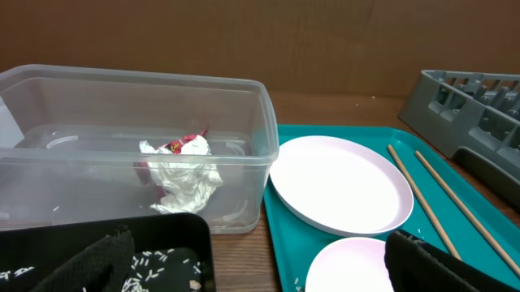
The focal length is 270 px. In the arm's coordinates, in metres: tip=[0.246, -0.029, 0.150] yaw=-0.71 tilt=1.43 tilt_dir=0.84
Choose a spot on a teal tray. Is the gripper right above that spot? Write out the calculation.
Teal tray: pixel (301, 240)
Going straight down, the gripper lands: below the image
Gap right in the image ~ 0.064 m
Gap up in the image ~ 0.119 m
Image right, in the arm's axes = (cos(yaw), sin(yaw)) = (cos(-0.71), sin(-0.71)) = (0.758, -0.652)
Image up, in the arm's axes = (-sin(yaw), cos(yaw)) = (0.652, 0.758)
Move = gap right * image right + gap up * image up = 0.064 * (0.758, -0.652) + 0.119 * (0.652, 0.758) = (0.126, 0.048) m
Target = tip + move = (0.246, -0.029) + (0.126, 0.048) = (0.372, 0.019) m
Distance to move = sqrt(0.126**2 + 0.048**2) = 0.135 m
Lined up (within 0.02 m)? 0.135 >= 0.02, so no
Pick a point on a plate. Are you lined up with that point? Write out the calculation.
Plate: pixel (342, 187)
Going straight down, the gripper lands: below the image
Gap right in the image ~ 0.129 m
Gap up in the image ~ 0.202 m
Image right, in the arm's axes = (cos(yaw), sin(yaw)) = (cos(-0.71), sin(-0.71)) = (0.758, -0.652)
Image up, in the arm's axes = (-sin(yaw), cos(yaw)) = (0.652, 0.758)
Move = gap right * image right + gap up * image up = 0.129 * (0.758, -0.652) + 0.202 * (0.652, 0.758) = (0.229, 0.069) m
Target = tip + move = (0.246, -0.029) + (0.229, 0.069) = (0.475, 0.040) m
Distance to move = sqrt(0.229**2 + 0.069**2) = 0.239 m
Lined up (within 0.02 m)? 0.239 >= 0.02, so no
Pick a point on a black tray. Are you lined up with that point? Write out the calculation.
Black tray: pixel (38, 247)
Going straight down, the gripper lands: below the image
Gap right in the image ~ -0.174 m
Gap up in the image ~ 0.077 m
Image right, in the arm's axes = (cos(yaw), sin(yaw)) = (cos(-0.71), sin(-0.71)) = (0.758, -0.652)
Image up, in the arm's axes = (-sin(yaw), cos(yaw)) = (0.652, 0.758)
Move = gap right * image right + gap up * image up = -0.174 * (0.758, -0.652) + 0.077 * (0.652, 0.758) = (-0.082, 0.172) m
Target = tip + move = (0.246, -0.029) + (-0.082, 0.172) = (0.164, 0.143) m
Distance to move = sqrt((-0.082)**2 + 0.172**2) = 0.191 m
Lined up (within 0.02 m)? 0.191 >= 0.02, so no
